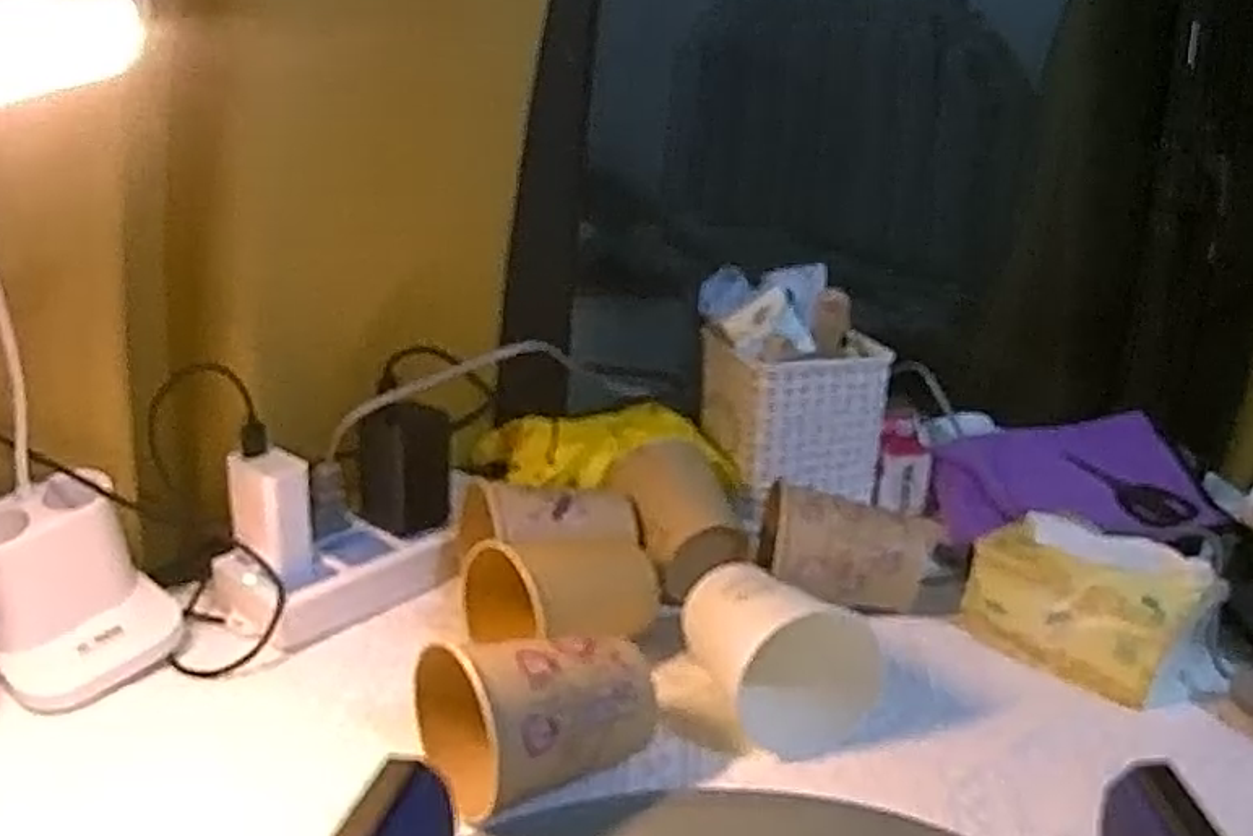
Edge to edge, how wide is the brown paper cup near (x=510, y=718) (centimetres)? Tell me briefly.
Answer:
Around 5.9 centimeters, I'd say.
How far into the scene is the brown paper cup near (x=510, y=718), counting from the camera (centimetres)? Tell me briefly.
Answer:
I'd say 35.0 centimeters.
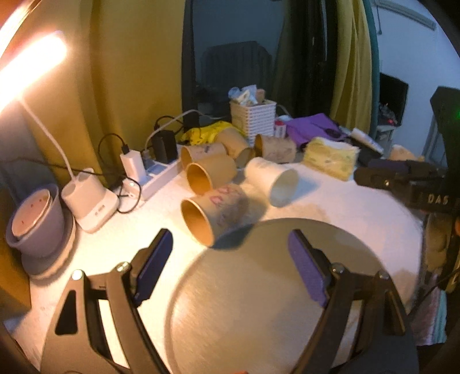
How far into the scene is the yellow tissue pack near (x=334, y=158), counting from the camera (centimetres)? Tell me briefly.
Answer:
I'd say 33.4 centimeters.
